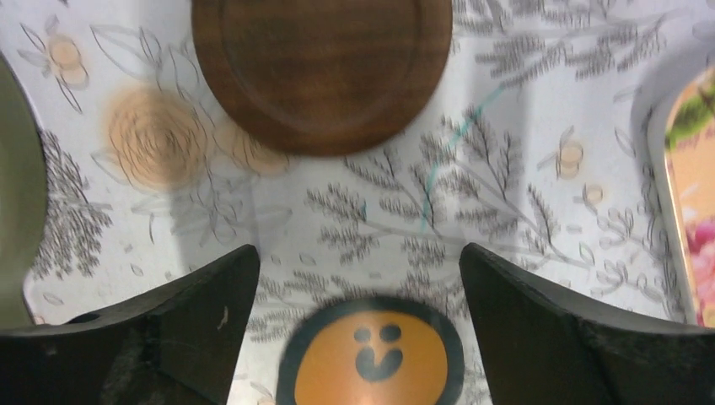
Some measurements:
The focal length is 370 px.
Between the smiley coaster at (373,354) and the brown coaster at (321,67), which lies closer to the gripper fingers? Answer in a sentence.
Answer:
The smiley coaster — that one's closer.
